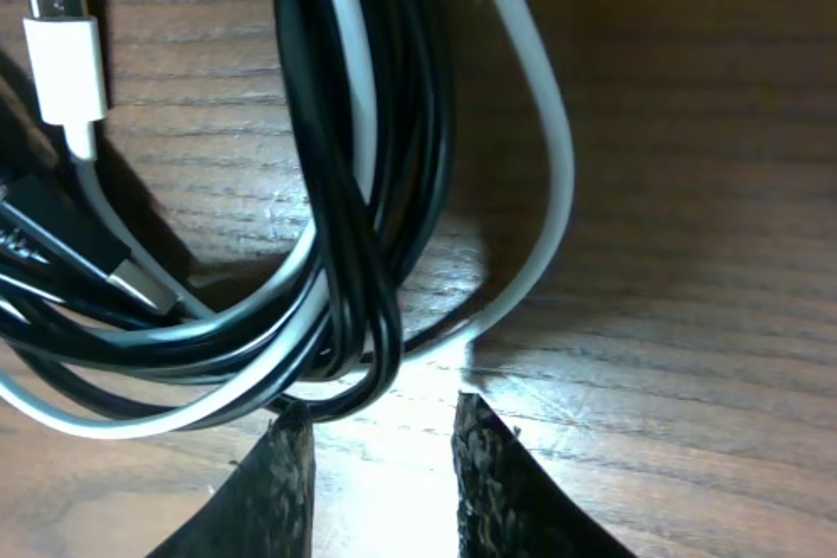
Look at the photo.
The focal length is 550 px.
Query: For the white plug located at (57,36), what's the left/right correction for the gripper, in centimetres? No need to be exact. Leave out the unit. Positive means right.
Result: -5
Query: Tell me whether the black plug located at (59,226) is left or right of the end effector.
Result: left
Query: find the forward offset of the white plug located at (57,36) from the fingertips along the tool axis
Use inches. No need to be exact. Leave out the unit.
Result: 1
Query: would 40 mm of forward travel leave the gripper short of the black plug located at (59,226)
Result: no
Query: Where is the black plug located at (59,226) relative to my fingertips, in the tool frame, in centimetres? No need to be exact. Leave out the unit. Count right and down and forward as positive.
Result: (-6, -4, 2)
